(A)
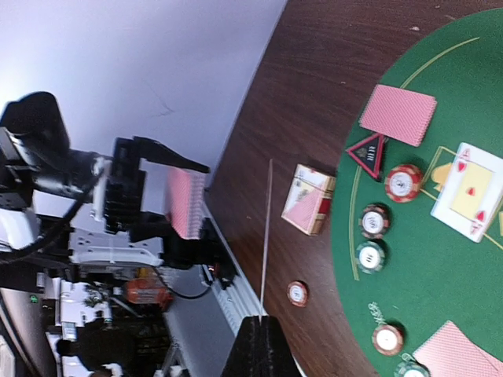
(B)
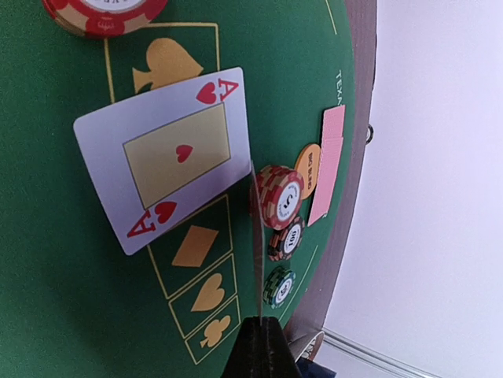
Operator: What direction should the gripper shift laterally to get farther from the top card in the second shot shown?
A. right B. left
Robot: A
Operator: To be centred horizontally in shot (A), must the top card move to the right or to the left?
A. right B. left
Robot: B
